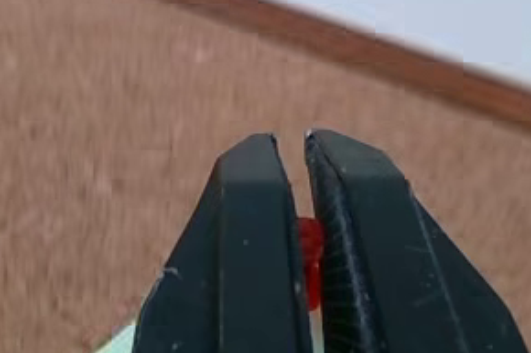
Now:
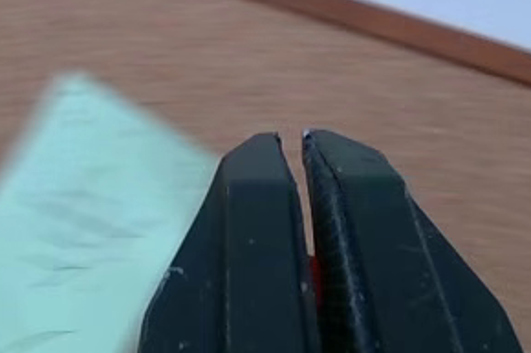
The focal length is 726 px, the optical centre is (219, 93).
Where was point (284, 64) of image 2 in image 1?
[384, 148]
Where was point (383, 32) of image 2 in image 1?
[502, 109]
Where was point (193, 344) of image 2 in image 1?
on the gripper
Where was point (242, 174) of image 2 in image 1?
on the gripper
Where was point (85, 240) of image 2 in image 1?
out of view
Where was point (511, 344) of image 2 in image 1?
on the gripper
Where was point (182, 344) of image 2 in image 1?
on the gripper
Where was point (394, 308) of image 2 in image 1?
on the gripper
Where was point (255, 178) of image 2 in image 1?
on the gripper
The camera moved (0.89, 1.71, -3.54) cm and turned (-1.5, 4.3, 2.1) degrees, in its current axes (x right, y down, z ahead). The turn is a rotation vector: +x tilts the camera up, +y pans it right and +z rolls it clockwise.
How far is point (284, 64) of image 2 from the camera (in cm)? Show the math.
In image 1: (384, 148)
Lens distortion: small
Without the rotation = (384, 148) rotated by (1.5, -4.3, -2.1) degrees = (329, 123)
Parallax in y = 123 − 64 = 59 px
Pixels from centre = 123 − 93 = 30 px
Depth = (focal length × move down − pixels from centre × move ahead) ÷ parallax = (726 × 1.71 − 30 × (-3.54)) ÷ 59 = (1241.46 − (-106.2)) ÷ 59 = 1347.66 ÷ 59 = 22.8 cm
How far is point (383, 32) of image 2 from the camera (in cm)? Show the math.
In image 1: (502, 109)
Lens distortion: small
Without the rotation = (502, 109) rotated by (1.5, -4.3, -2.1) degrees = (441, 81)
Parallax in x = 441 − 383 = 58 px
Pixels from centre = 441 − 219 = 222 px
Depth = (focal length × move right − pixels from centre × move ahead) ÷ parallax = (726 × 0.89 − 222 × (-3.54)) ÷ 58 = (646.14 − (-785.88)) ÷ 58 = 1432.02 ÷ 58 = 24.7 cm
